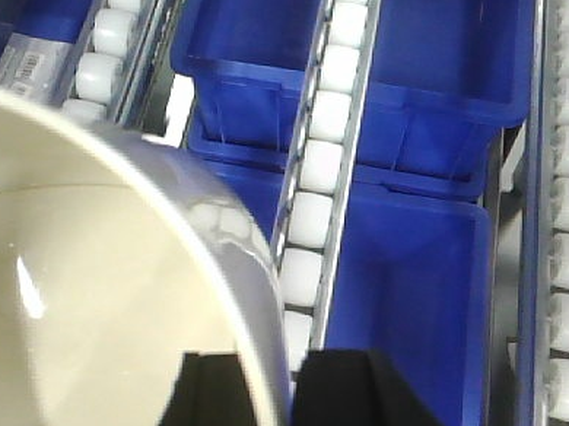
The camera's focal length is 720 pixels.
I want to know how far the point at (289, 244) is from the point at (73, 317). Use millimeters. Answer: about 241 mm
I want to know how far the point at (314, 50) is from the point at (448, 171). Use millimeters. Answer: about 406 mm
I want to know how far the point at (550, 283) is from the point at (377, 193). Use millimeters. Answer: about 457 mm
Now determine: the point at (377, 193) or the point at (320, 311), which is farther from the camera? Answer: the point at (377, 193)
From the camera, how far is the point at (314, 50) (millimeters)? Answer: about 469 mm
Next: the point at (448, 171) or the point at (550, 283), which is closer to the camera? Answer: the point at (550, 283)
